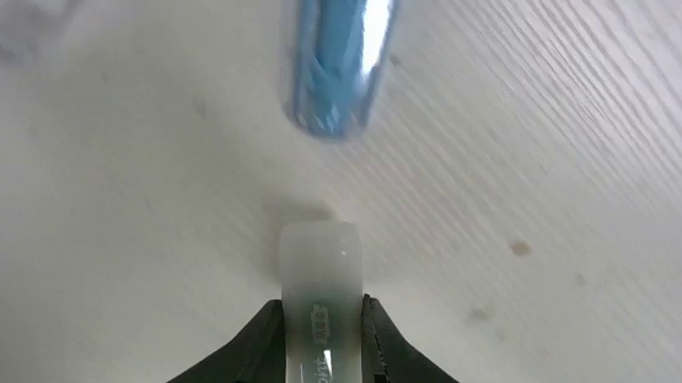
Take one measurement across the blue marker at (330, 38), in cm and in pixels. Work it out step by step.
Real span ~ 2.3 cm
Edge pixels: (299, 35), (386, 45)
Span in pixels = sqrt((386 - 299)**2 + (45 - 35)**2) = 88 px
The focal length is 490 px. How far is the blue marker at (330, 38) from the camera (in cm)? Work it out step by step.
Depth = focal length * real span / span in pixels = 490 * 2.3 / 88 = 12.8 cm
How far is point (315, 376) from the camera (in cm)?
15.0
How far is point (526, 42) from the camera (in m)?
0.133
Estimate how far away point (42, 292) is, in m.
0.164
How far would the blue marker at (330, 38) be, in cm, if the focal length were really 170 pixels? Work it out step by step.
Depth = focal length * real span / span in pixels = 170 * 2.3 / 88 = 4.4 cm
